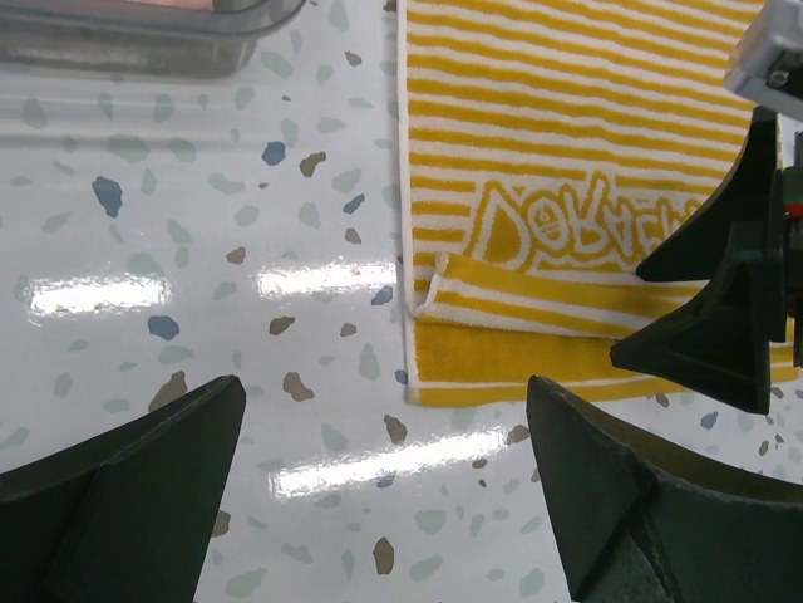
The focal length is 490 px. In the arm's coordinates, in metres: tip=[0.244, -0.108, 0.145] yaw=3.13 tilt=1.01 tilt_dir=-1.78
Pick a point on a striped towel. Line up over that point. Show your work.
Striped towel: at (572, 126)
Where the gripper would land: (319, 379)
Offset right in the picture ≈ 0.173 m
Offset up in the picture ≈ 0.179 m
Picture right, in the arm's axes = (cos(yaw), sin(yaw)) = (cos(3.13), sin(3.13)) = (-1.000, 0.012)
Picture up, in the arm's axes = (-sin(yaw), cos(yaw)) = (-0.012, -1.000)
Move = offset right * picture right + offset up * picture up = 0.173 * (-1.000, 0.012) + 0.179 * (-0.012, -1.000) = (-0.175, -0.177) m
Goal = tip + move = (0.244, -0.108) + (-0.175, -0.177) = (0.069, -0.285) m
Length of the move = sqrt((-0.175)^2 + (-0.177)^2) = 0.249 m
Lined up before moving (within 0.02 m)? 0.249 >= 0.02, so no
